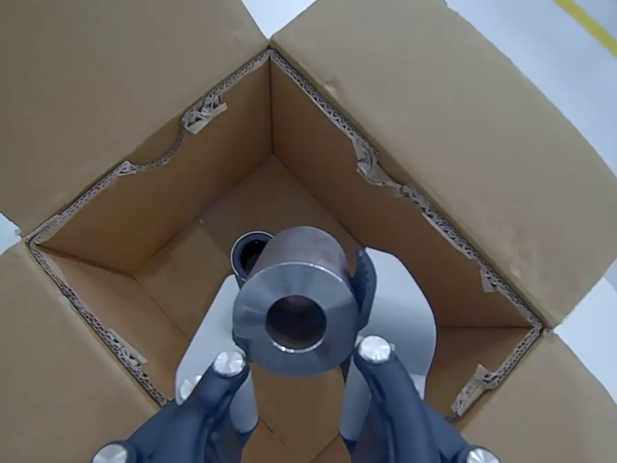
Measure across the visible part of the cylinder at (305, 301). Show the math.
True size ≈ 3.5 cm
Endpoints: (234, 301), (356, 301)
Size in pixels = 356 - 234 = 122 px
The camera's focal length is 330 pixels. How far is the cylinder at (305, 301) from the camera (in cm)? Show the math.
Distance = focal length * true size / size in pixels = 330 * 3.5 / 122 = 9.5 cm
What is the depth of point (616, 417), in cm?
22.4
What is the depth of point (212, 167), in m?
0.32
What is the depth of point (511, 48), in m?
1.23
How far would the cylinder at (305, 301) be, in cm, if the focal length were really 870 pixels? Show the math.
Distance = focal length * true size / size in pixels = 870 * 3.5 / 122 = 25.0 cm
